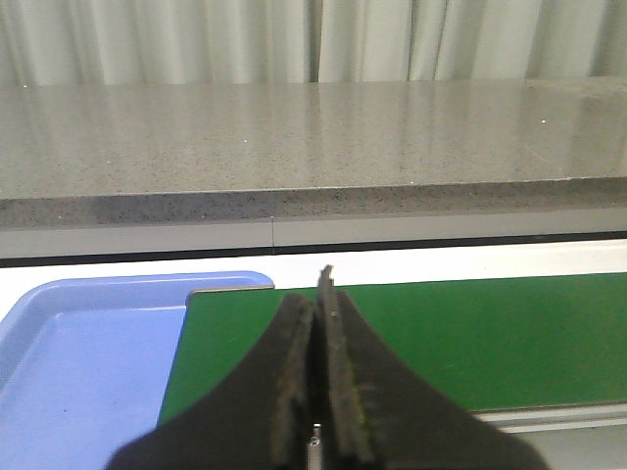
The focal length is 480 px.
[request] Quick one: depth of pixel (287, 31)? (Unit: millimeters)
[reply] Around 1138 millimeters.
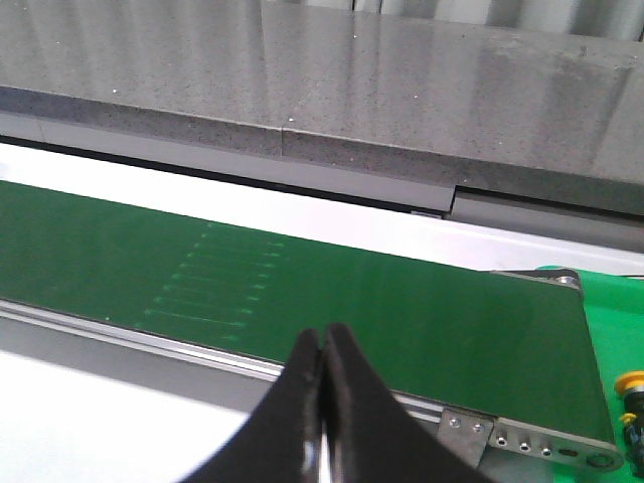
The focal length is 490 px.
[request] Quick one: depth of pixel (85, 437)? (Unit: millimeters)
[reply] Around 384 millimeters.
